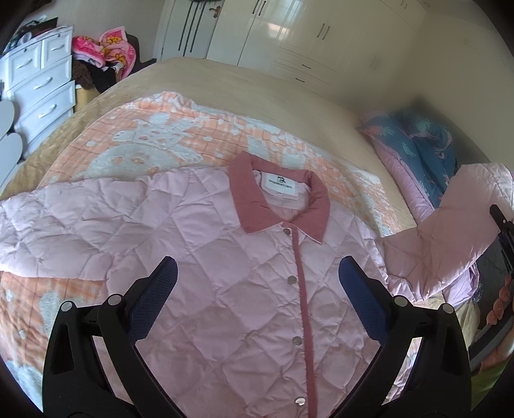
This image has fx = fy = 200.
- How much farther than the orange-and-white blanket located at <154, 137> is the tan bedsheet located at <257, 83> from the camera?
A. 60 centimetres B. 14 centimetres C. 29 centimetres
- A
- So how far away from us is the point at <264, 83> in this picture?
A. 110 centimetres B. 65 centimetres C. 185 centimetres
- A
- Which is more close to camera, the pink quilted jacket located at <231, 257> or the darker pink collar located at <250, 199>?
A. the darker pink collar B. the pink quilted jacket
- B
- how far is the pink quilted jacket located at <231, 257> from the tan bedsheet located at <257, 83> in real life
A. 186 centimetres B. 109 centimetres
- B
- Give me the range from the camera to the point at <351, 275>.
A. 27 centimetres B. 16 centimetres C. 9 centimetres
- C
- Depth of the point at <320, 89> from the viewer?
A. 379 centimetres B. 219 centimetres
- B
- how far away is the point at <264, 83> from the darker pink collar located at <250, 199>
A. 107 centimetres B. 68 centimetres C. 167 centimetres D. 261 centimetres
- A
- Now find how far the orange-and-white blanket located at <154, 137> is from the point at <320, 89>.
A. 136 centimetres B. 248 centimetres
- B
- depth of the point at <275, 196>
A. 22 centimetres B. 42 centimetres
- B
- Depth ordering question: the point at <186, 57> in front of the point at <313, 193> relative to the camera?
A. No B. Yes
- A
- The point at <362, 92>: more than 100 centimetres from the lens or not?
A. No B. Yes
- B
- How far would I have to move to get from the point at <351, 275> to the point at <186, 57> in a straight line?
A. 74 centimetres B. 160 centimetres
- B
